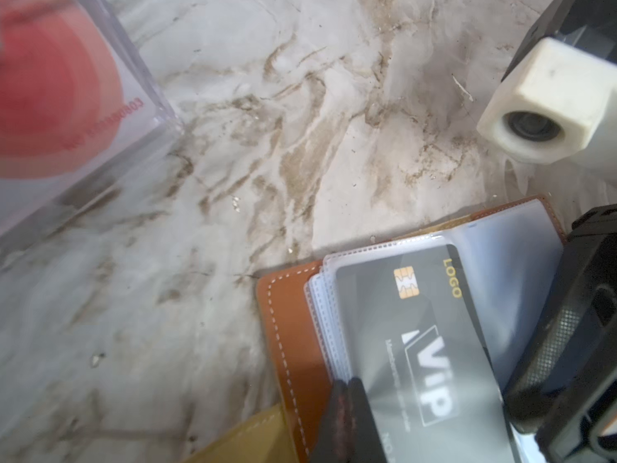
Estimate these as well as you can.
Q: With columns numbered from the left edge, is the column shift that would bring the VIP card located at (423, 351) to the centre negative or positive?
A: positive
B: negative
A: B
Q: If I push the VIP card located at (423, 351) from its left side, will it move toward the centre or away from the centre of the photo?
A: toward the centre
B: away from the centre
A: B
